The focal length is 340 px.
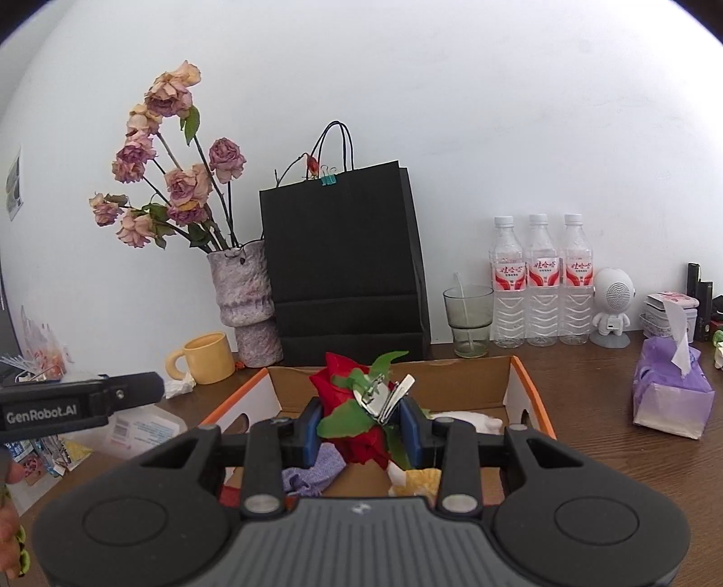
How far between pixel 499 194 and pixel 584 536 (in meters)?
0.582

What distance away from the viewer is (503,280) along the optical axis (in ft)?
1.696

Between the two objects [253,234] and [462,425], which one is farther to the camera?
[253,234]

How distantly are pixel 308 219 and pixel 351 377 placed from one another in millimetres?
439

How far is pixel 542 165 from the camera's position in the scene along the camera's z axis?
47.6 centimetres

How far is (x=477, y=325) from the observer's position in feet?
1.733

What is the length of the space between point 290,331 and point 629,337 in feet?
2.103

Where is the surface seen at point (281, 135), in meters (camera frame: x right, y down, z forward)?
(-0.162, -0.382, 0.582)

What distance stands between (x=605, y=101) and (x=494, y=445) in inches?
26.71

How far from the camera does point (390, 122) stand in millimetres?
524

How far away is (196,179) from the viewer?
455mm

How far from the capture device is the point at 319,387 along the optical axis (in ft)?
0.451

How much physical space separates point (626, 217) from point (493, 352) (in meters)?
0.372

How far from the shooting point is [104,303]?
3.030 feet

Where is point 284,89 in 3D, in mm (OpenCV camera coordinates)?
(-159, -481, 545)

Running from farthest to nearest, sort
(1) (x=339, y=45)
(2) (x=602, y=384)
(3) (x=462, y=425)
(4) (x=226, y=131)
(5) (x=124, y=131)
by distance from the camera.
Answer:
(5) (x=124, y=131)
(4) (x=226, y=131)
(1) (x=339, y=45)
(2) (x=602, y=384)
(3) (x=462, y=425)

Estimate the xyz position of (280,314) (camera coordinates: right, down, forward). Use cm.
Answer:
(-14.6, -2.1, 58.5)

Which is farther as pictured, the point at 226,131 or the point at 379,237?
the point at 226,131

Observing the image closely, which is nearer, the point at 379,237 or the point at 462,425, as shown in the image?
the point at 462,425

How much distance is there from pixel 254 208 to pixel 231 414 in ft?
1.513

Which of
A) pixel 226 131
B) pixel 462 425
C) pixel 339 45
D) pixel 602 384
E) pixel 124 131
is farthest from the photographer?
pixel 124 131

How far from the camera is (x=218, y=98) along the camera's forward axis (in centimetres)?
58.2

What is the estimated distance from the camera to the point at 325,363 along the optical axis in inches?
23.11
